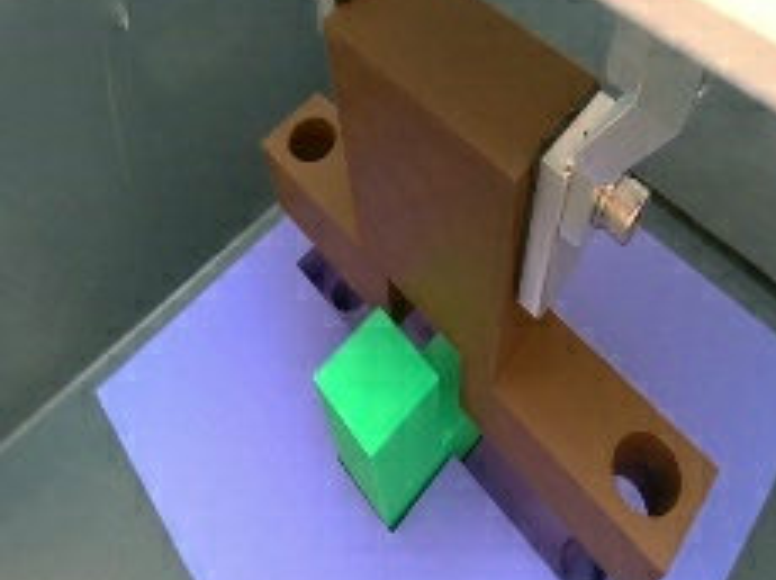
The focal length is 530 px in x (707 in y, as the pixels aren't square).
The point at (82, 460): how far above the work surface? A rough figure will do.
0 mm
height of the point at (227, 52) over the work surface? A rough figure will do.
74 mm
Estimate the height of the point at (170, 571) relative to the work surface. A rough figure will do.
0 mm
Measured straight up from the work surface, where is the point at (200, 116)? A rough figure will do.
58 mm
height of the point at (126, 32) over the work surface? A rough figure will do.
103 mm
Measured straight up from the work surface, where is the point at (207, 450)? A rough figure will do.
53 mm
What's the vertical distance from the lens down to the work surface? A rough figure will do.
260 mm
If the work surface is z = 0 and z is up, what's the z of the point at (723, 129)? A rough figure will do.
40 mm
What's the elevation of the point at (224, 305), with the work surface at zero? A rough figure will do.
52 mm
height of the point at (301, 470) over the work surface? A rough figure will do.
52 mm
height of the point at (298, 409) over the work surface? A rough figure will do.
53 mm
